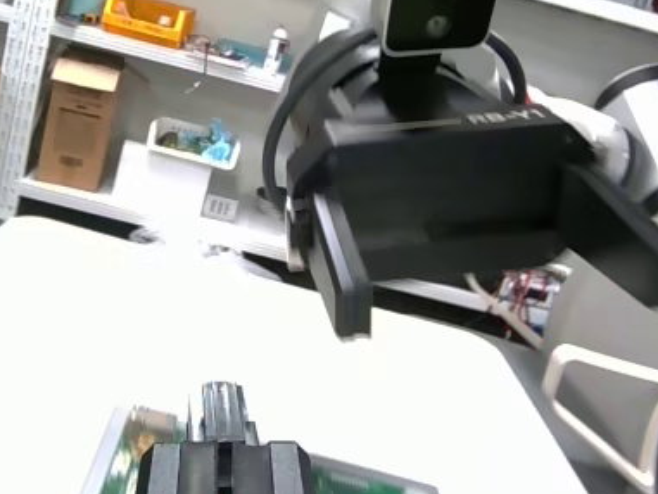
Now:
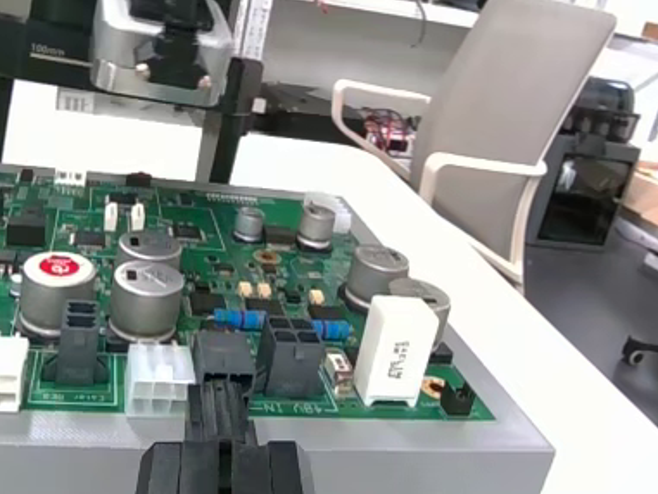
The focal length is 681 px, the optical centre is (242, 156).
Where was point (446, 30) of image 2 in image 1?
hidden
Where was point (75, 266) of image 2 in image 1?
out of view
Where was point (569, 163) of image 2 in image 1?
out of view
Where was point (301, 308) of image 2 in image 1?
out of view
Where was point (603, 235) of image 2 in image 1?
out of view
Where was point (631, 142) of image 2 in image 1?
out of view
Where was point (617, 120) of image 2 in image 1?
out of view
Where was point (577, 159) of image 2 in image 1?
out of view
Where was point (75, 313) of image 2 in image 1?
out of view
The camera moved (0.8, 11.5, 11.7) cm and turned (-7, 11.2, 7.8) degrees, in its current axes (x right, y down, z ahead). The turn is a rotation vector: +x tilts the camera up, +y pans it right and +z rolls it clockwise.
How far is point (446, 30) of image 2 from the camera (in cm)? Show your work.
In image 1: hidden, so can't triangulate
Depth ≈ 298.7 cm
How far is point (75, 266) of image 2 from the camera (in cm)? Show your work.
In image 1: out of view, so can't triangulate
Depth ≈ 18.3 cm
